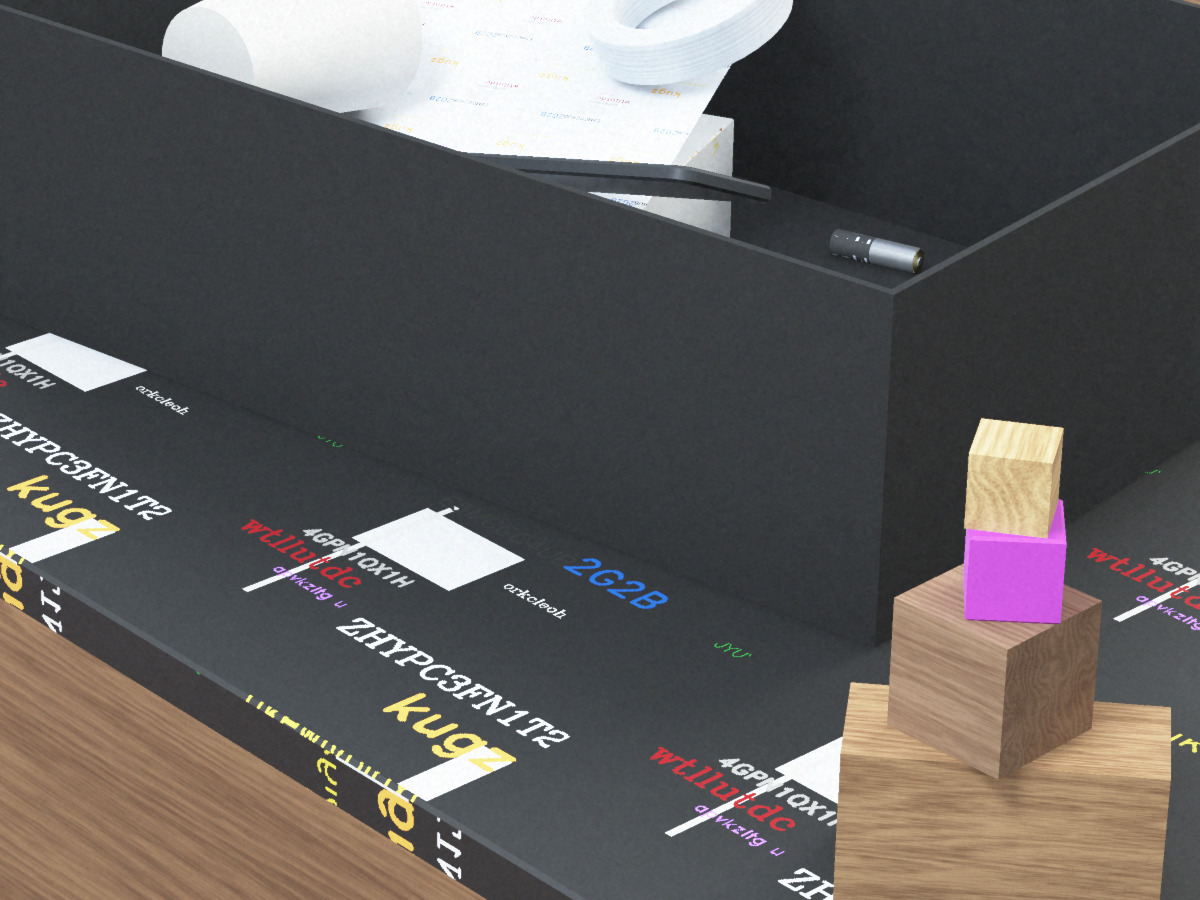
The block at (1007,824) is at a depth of 5.1 ft.
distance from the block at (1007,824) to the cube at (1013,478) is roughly 0.5 ft
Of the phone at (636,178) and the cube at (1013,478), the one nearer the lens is the cube.
